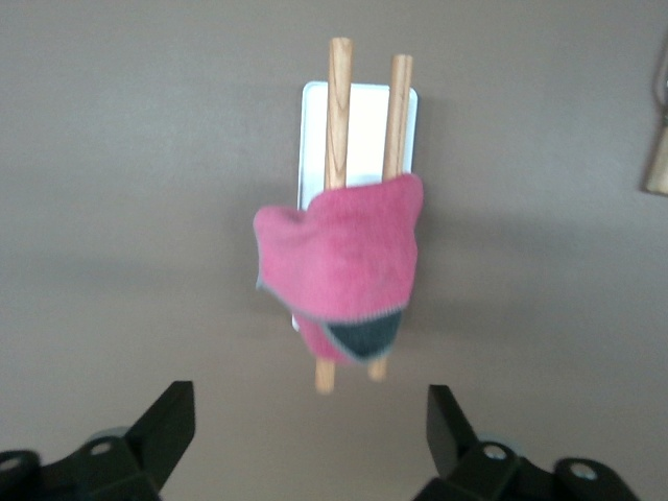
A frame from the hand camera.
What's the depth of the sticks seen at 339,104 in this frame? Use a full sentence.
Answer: From where the picture was taken, the sticks seen at 339,104 is about 25.4 centimetres away.
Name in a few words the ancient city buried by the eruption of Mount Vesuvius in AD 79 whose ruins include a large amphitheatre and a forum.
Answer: Pompeii
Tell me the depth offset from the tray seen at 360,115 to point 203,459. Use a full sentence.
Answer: Point 203,459 sits deeper in the scene than the tray seen at 360,115, by 7.8 centimetres.
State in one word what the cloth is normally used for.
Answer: Wiping
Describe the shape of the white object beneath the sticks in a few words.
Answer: Rectangular with rounded corners
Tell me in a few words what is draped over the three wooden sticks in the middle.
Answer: A cloth, but over only two sticks
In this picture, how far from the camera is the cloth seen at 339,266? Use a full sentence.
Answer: From the viewpoint of this photo, the cloth seen at 339,266 is 26.9 centimetres away.
